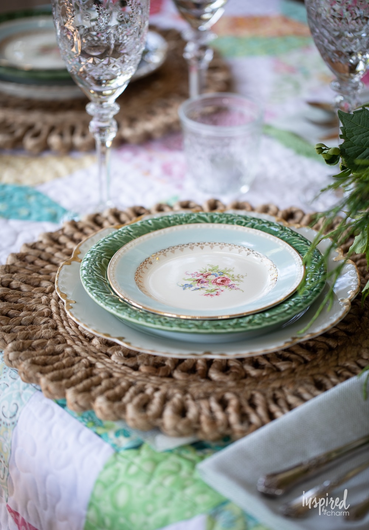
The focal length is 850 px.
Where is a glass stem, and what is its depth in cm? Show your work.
Location: (103, 146)
Edge pixels: (102, 103), (104, 209)
Apparent size = sqrt((104 - 102)**2 + (209 - 103)**2) = 106 px
Physical size ~ 11.9 cm
Distance from the camera = focal length * physical size / apparent size = 850 * 11.9 / 106 = 95.4 cm
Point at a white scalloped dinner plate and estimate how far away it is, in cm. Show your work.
Location: (195, 349)
Edge pixels: (66, 309), (346, 314)
Apparent size = sqrt((346 - 66)**2 + (314 - 309)**2) = 280 px
Physical size ~ 22.9 cm
Distance from the camera = focal length * physical size / apparent size = 850 * 22.9 / 280 = 69.5 cm
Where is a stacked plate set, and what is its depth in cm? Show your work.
Location: (204, 285)
Edge pixels: (55, 283), (357, 287)
Apparent size = sqrt((357 - 55)**2 + (287 - 283)**2) = 302 px
Physical size ~ 25.6 cm
Distance from the camera = focal length * physical size / apparent size = 850 * 25.6 / 302 = 72.1 cm
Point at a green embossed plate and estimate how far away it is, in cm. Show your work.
Location: (195, 326)
Edge pixels: (80, 275), (320, 290)
Apparent size = sqrt((320 - 80)**2 + (290 - 275)**2) = 240 px
Physical size ~ 19.5 cm
Distance from the camera = focal length * physical size / apparent size = 850 * 19.5 / 240 = 69.1 cm
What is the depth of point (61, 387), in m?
0.663
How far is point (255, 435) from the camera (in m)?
0.628
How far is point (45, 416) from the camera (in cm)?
69.2
